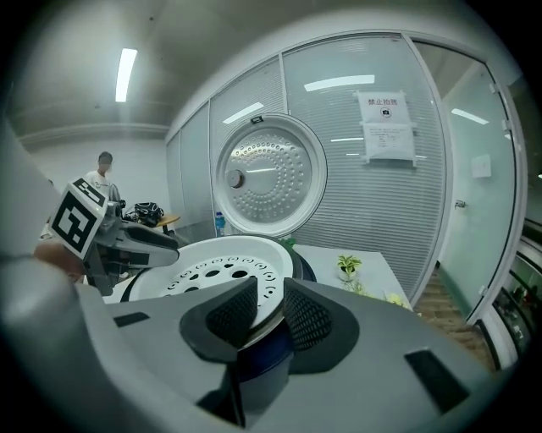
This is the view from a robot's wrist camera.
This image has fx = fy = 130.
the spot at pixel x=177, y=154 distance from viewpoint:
207.7 cm
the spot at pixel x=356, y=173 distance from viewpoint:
70.1 cm
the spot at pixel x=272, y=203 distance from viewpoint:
26.7 cm
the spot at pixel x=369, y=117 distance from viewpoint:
55.0 cm
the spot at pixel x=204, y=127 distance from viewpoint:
144.4 cm
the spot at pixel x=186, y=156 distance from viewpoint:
184.9 cm
